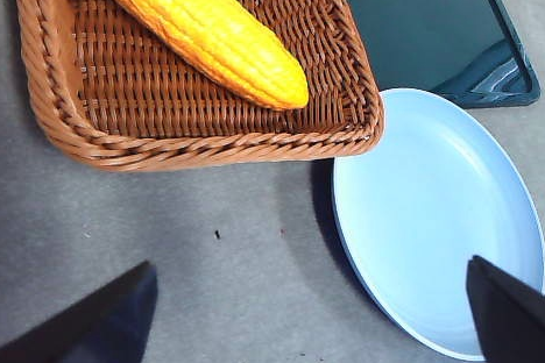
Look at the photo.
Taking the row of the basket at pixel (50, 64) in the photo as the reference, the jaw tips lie below it.
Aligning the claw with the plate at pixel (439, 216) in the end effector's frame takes 10 cm right and 13 cm down.
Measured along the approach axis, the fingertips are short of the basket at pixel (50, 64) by 13 cm.
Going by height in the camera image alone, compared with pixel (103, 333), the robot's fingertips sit higher.
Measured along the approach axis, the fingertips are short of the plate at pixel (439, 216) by 26 cm.
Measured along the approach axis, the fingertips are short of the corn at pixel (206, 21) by 20 cm.
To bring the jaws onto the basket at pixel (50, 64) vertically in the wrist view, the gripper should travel 2 cm up.
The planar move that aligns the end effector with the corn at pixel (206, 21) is 6 cm left and 3 cm up.
